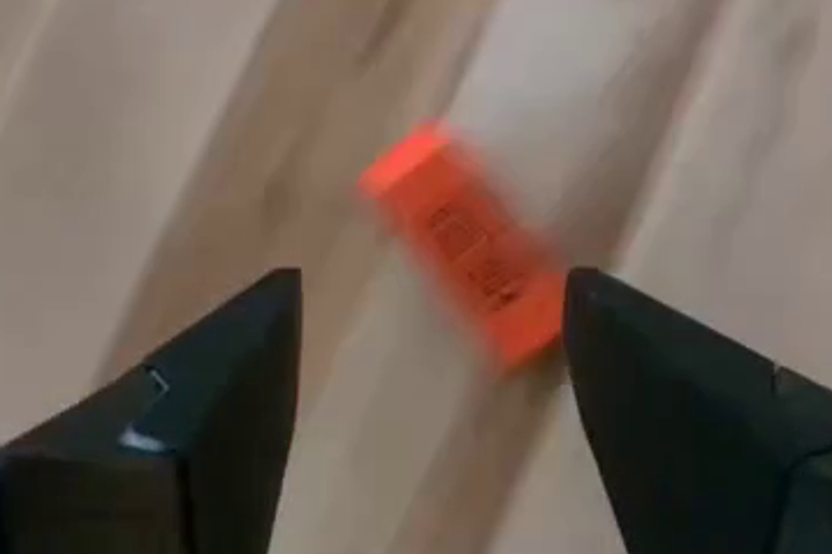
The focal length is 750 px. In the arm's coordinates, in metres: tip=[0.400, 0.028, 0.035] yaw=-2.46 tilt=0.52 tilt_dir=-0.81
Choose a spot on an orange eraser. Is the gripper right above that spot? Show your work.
Orange eraser: at (425, 181)
Where the gripper would land: (440, 309)
Error right in the image ≈ -0.003 m
Error up in the image ≈ 0.025 m
Image right, in the arm's axes = (cos(yaw), sin(yaw)) = (cos(-2.46), sin(-2.46)) = (-0.777, -0.630)
Image up, in the arm's axes = (-sin(yaw), cos(yaw)) = (0.630, -0.777)
Move = error right × image right + error up × image up = -0.003 × (-0.777, -0.630) + 0.025 × (0.630, -0.777) = (0.018, -0.018) m
Goal = tip + move = (0.400, 0.028) + (0.018, -0.018) = (0.418, 0.010) m
Length of the move = √(0.018² + (-0.018)²) = 0.025 m
Lined up (within 0.02 m)? 0.025 ≥ 0.02, so no
